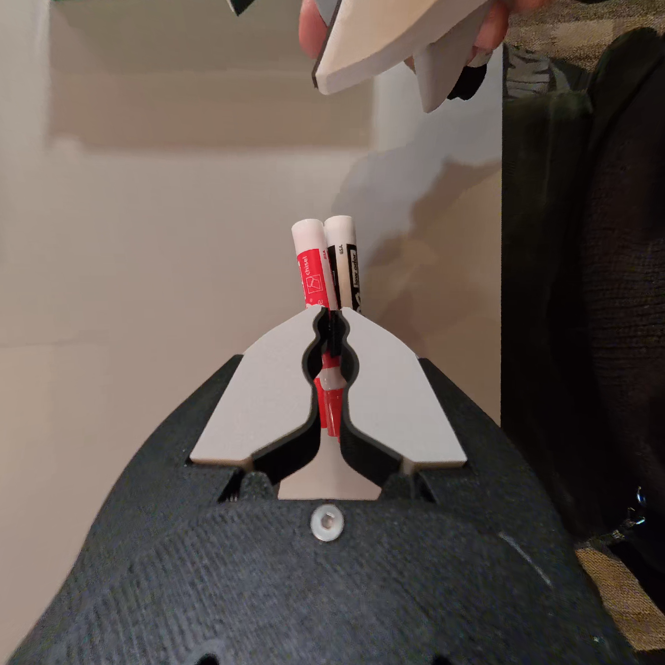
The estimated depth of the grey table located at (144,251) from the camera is 0.234 m.
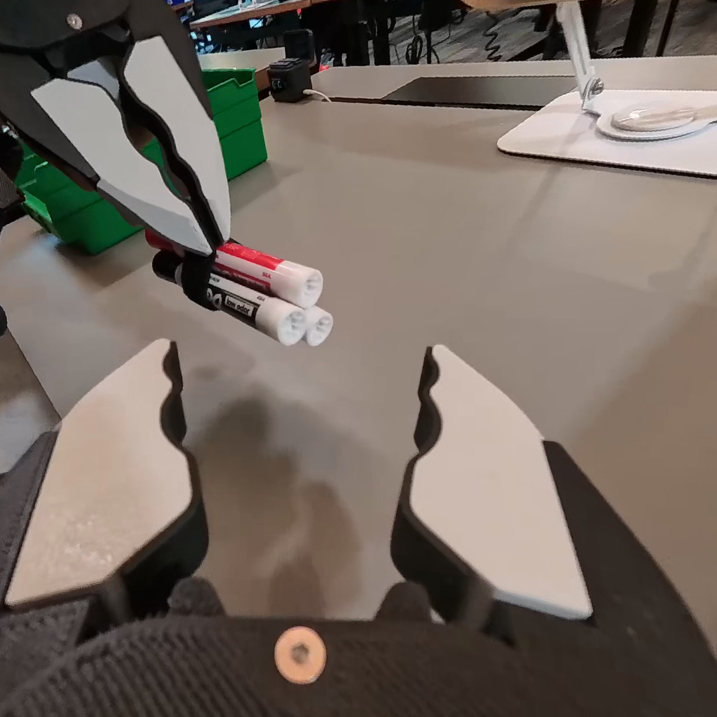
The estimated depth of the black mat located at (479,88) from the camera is 0.609 m.
